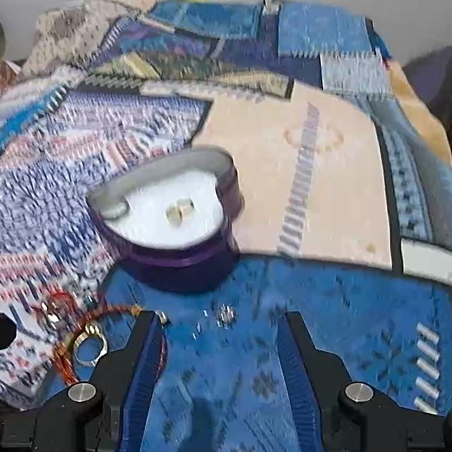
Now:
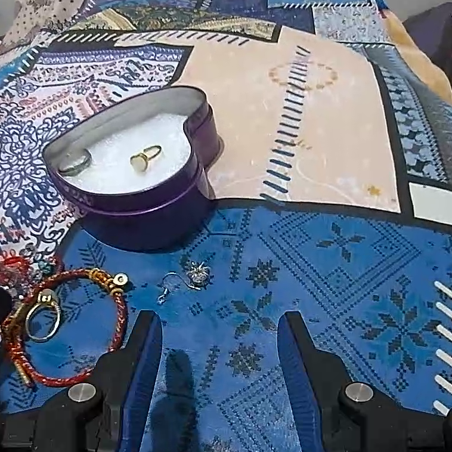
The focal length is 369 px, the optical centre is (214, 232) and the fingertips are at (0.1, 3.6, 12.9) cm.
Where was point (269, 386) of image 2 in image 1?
[283, 405]
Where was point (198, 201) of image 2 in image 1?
[225, 252]
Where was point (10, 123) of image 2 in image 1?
[43, 162]
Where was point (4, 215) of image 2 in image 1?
[47, 252]
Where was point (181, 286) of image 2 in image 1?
[211, 324]
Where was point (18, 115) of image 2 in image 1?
[51, 154]
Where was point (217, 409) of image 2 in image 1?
[243, 423]
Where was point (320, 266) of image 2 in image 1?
[325, 310]
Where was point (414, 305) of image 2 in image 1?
[399, 343]
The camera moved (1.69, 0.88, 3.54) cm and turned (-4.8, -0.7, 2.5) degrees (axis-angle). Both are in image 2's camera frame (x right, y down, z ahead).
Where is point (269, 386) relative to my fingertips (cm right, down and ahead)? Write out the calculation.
Same point in image 1: (283, 405)
Lens distortion: too large to triangulate
Depth by eye ~ 12.3 cm
Right of the camera ~ 2.0 cm
Down from the camera ~ 5.5 cm
Offset = (right, down, depth) - fingertips = (2.0, 5.5, 12.3) - (0.1, 3.6, 12.9) = (1.9, 1.9, -0.6) cm
Would closing now pinch that exact spot? maybe
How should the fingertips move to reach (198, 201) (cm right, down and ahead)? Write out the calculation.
Same point in image 1: (225, 252)
Lens distortion: small
Without the rotation = (225, 252) rotated by (4.8, 0.7, -2.5) degrees = (230, 220)
Parallax in x = 230 - 198 = 32 px
Pixels from centre = 230 - 214 = 16 px
Depth = (focal length * move right - pixels from centre * move ahead) / parallax = (369 * 1.69 - 16 * 3.54) / 32 = (623.61 - 56.64) / 32 = 566.97 / 32 = 17.7 cm
Right of the camera = (x - centre x) * depth / focal length = (198 - 214) * 17.7 / 369 = -0.8 cm
Down from the camera = (y - centre y) * depth / focal length = (201 - 232) * 17.7 / 369 = -1.5 cm
Offset = (right, down, depth) - fingertips = (-0.8, -1.5, 17.7) - (0.1, 3.6, 12.9) = (-0.9, -5.1, 4.8) cm
Would closing now pinch that exact spot? no
